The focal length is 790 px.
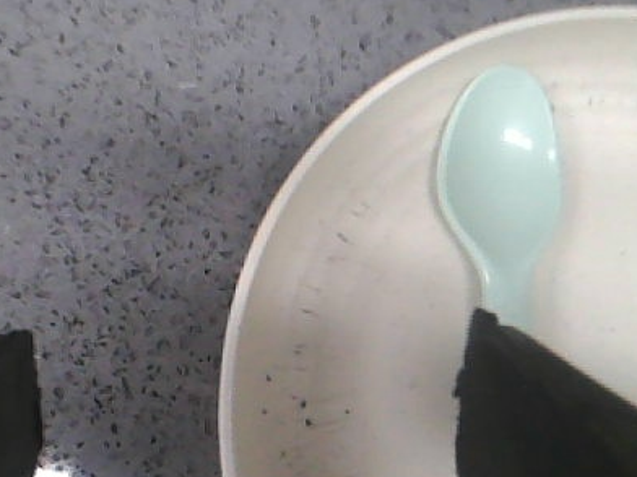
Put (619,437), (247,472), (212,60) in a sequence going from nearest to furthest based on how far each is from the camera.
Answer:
(619,437)
(247,472)
(212,60)

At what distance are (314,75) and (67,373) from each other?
0.351 ft

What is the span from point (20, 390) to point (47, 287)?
0.368ft

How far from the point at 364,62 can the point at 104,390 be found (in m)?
0.12

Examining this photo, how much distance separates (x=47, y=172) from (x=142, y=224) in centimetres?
3.0

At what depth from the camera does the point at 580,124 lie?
226 millimetres

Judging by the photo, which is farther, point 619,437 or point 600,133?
point 600,133

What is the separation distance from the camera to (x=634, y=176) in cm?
22.7

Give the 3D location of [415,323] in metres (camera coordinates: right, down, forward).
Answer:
(0.025, 0.023, 0.217)

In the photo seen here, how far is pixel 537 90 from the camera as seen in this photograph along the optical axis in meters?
0.22

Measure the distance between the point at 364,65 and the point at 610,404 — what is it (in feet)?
0.51

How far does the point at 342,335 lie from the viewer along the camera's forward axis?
0.21 meters

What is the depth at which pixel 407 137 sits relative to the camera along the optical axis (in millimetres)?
212

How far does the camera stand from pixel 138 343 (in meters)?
0.21

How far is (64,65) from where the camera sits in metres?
0.22

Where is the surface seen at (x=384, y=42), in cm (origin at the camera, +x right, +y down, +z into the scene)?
(1.9, -5.7, 23.1)

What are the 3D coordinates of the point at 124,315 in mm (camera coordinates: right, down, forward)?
(-52, 21, 210)

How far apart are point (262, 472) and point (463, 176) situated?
0.301ft

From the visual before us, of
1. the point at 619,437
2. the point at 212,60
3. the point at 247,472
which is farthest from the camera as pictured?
the point at 212,60

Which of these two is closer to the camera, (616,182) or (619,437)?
(619,437)

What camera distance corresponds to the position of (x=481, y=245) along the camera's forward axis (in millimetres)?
211

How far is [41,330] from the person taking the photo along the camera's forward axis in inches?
8.18
